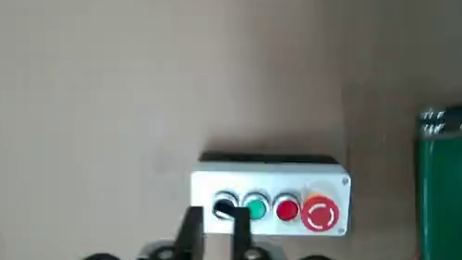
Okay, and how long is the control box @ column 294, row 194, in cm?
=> I'd put the control box @ column 294, row 194 at 17.0 cm.
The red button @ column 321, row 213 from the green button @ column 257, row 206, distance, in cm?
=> Looks like 6.6 cm.
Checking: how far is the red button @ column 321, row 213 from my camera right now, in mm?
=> The depth is 368 mm.
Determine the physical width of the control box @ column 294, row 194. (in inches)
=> My estimate is 3.7 in.
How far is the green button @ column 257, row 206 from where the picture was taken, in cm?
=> Its depth is about 37.7 cm.
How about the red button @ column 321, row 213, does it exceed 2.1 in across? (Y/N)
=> N
